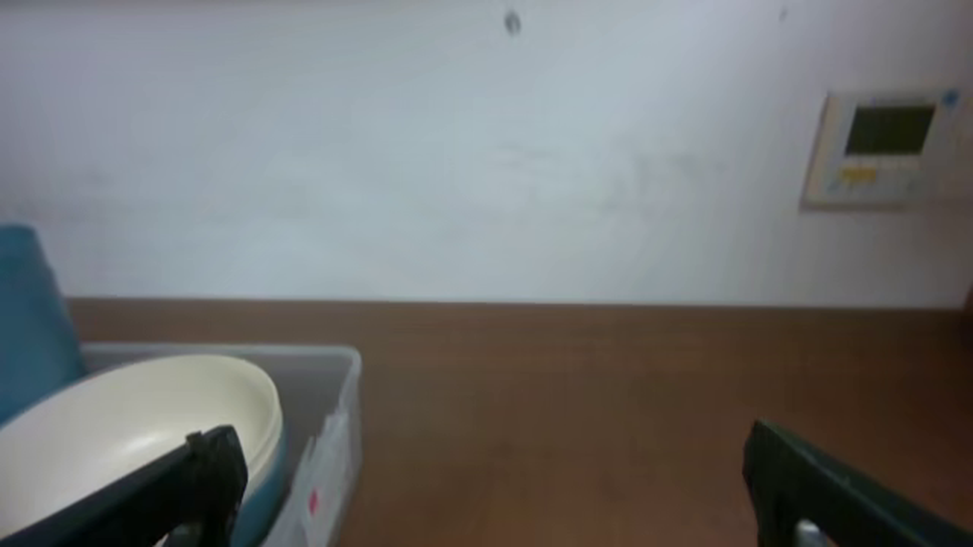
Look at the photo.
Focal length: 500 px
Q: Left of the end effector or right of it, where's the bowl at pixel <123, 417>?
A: Left.
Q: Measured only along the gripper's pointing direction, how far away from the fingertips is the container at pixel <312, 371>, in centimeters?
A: 23.8 centimeters.
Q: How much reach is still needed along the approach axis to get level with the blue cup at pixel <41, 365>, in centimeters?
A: 20.3 centimeters.
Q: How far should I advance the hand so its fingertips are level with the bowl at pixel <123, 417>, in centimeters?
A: 20.8 centimeters.
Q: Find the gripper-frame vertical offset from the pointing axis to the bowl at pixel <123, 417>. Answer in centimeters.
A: 17.5 centimeters down.
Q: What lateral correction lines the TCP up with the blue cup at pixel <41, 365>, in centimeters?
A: 30.2 centimeters to the left.
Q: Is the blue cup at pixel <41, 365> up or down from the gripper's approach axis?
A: Down.
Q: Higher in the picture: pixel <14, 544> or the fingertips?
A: The fingertips.
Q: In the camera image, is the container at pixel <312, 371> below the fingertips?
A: No.
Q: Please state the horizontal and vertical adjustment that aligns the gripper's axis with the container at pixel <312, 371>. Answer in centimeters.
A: 13.1 centimeters to the left; 15.4 centimeters down.
